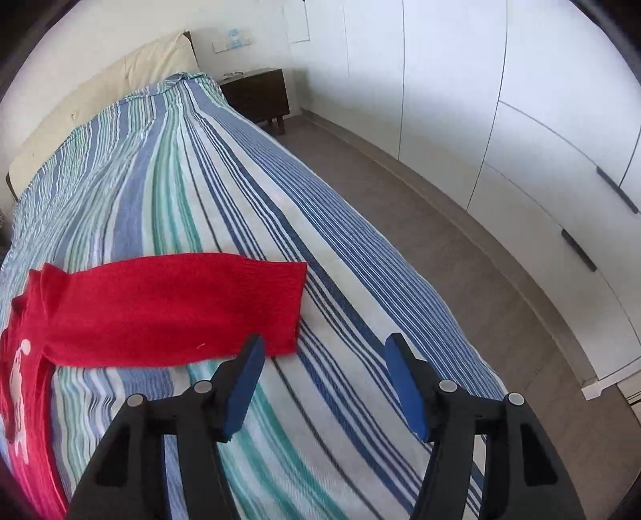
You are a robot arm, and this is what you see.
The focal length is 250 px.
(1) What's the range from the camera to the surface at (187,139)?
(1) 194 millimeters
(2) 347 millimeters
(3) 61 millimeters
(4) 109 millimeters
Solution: (2) 347 millimeters
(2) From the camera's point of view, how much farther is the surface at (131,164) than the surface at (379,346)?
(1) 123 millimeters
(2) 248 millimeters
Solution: (2) 248 millimeters
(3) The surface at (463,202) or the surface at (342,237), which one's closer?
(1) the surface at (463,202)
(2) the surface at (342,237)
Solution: (2) the surface at (342,237)
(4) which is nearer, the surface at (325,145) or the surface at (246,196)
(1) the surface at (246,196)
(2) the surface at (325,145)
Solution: (1) the surface at (246,196)
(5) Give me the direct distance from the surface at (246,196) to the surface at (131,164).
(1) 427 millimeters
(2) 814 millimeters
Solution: (1) 427 millimeters
